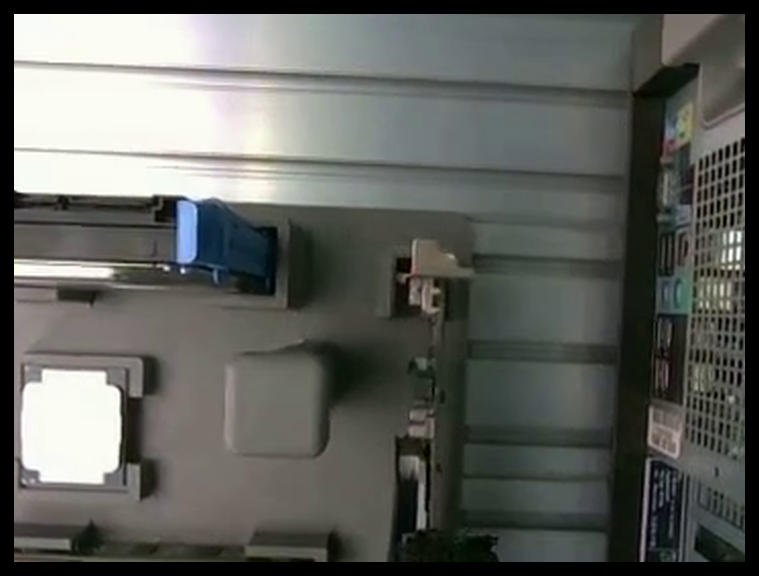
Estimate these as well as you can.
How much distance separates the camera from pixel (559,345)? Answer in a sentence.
From the lens, pixel (559,345) is about 14.6 inches away.
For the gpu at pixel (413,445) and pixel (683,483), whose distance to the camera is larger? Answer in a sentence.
From the camera's viewpoint, the farther of the gpu at pixel (413,445) and pixel (683,483) is pixel (683,483).
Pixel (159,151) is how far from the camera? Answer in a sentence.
The z-distance from the camera to pixel (159,151) is 14.8 inches.
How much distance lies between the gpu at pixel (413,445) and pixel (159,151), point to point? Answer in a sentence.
The gpu at pixel (413,445) and pixel (159,151) are 7.2 inches apart.
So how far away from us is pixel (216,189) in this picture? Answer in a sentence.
Pixel (216,189) lies at roughly 14.8 inches from the camera.
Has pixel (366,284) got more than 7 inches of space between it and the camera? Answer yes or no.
yes
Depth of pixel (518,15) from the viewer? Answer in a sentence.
Pixel (518,15) lies at roughly 14.7 inches from the camera.
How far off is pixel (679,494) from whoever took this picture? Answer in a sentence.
The camera is separated from pixel (679,494) by 13.8 inches.
